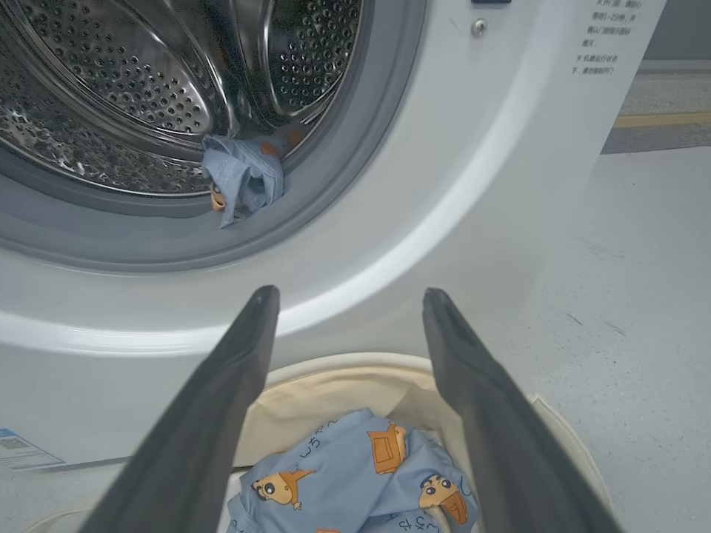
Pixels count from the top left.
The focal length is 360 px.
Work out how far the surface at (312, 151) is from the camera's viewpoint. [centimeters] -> Somewhere near 25.6 cm.
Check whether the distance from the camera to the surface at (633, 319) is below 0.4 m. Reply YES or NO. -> NO
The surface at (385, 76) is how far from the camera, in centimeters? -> Somewhere near 21.6 cm.
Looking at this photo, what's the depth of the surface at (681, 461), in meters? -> About 0.474 m from the camera.
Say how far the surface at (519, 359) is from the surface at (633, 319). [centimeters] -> Around 26.6 cm.
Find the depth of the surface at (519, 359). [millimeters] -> 611 mm, roughly.
